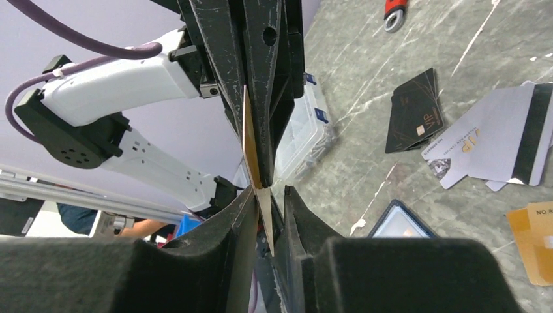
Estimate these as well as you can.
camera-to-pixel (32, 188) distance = 802 millimetres
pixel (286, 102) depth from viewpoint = 195 millimetres
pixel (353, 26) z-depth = 536 millimetres
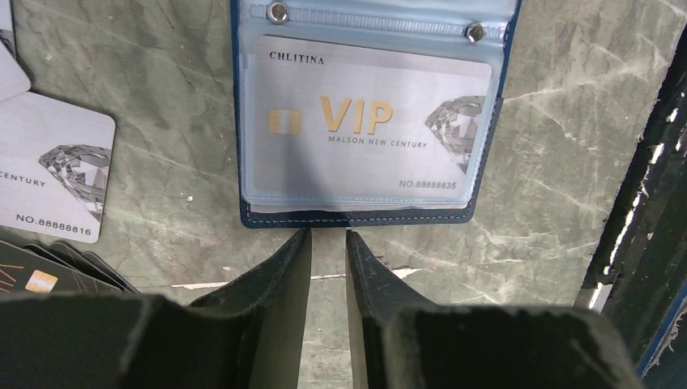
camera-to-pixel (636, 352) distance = 232 millimetres
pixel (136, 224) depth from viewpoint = 141 millimetres
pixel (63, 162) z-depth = 126 millimetres
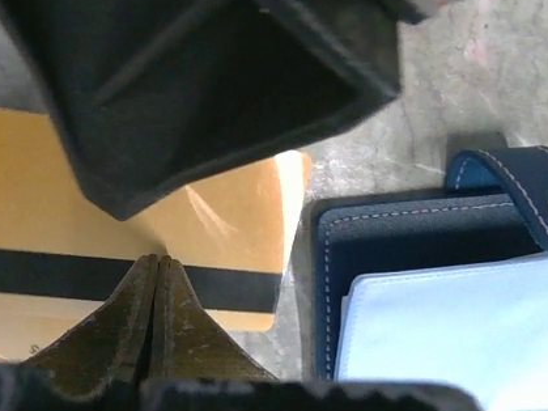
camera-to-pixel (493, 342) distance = 173 millimetres
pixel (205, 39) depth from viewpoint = 85 millimetres
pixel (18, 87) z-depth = 135 millimetres
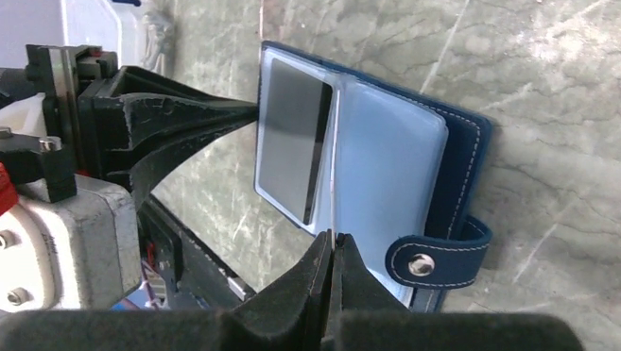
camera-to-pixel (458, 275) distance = 139 millimetres
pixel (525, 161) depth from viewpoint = 143 millimetres
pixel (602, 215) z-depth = 125 millimetres
